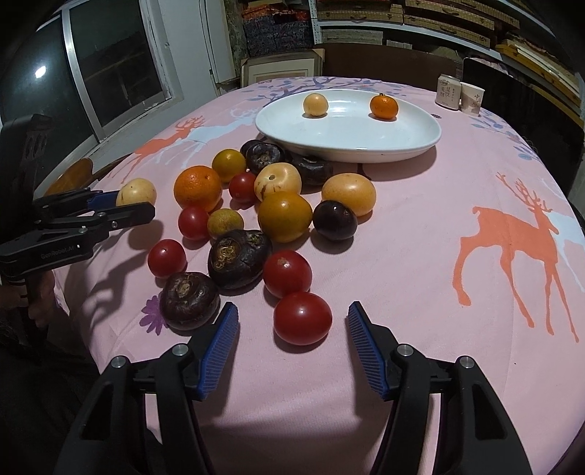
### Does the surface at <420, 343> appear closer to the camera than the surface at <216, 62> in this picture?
Yes

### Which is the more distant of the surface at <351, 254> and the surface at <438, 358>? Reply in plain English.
Of the surface at <351, 254> and the surface at <438, 358>, the more remote from the camera is the surface at <351, 254>.

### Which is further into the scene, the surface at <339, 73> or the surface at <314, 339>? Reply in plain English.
As for the surface at <339, 73> and the surface at <314, 339>, the farther away is the surface at <339, 73>.

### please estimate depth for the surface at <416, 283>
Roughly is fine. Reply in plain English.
Seen from the camera, the surface at <416, 283> lies at a depth of 13 cm.

